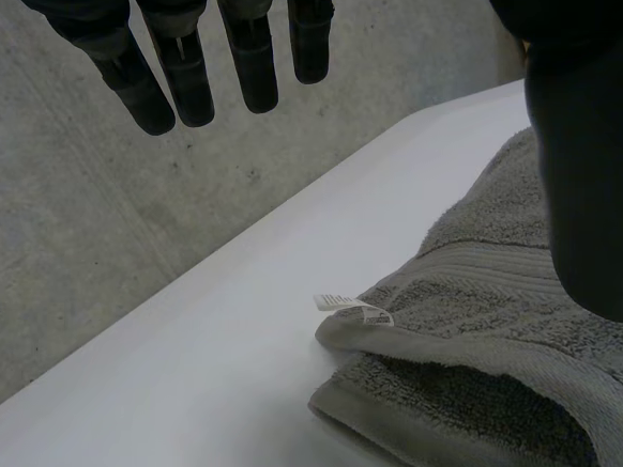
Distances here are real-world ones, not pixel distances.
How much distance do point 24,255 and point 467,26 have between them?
1128 mm

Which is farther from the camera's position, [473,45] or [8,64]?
[473,45]

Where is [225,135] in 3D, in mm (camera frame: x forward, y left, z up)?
(717, 146, 167)

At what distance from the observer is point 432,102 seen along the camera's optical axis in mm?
1026

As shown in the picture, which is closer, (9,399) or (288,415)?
(288,415)

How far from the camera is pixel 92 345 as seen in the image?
0.570m

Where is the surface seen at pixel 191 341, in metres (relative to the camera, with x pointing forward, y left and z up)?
(0.424, 0.121, -0.109)

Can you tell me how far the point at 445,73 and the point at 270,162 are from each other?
57.8cm

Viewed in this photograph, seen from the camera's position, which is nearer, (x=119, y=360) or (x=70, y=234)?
(x=119, y=360)

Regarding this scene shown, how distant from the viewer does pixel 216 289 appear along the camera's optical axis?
1.735 ft

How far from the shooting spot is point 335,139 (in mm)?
852

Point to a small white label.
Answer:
[340,302]

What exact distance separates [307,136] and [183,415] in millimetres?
603

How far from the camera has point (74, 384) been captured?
0.477m

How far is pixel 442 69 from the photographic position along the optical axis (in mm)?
1048

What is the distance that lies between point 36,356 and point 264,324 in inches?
14.97

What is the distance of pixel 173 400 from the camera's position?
339mm

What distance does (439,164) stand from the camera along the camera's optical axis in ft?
1.845
